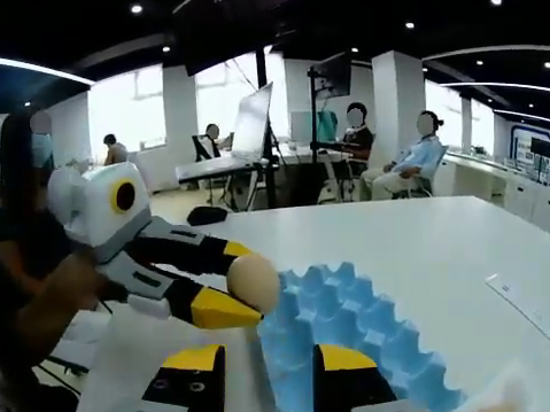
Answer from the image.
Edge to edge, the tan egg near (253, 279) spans 39 millimetres.
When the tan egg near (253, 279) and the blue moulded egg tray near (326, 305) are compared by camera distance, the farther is the blue moulded egg tray.
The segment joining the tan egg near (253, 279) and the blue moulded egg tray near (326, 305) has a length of 124 millimetres.
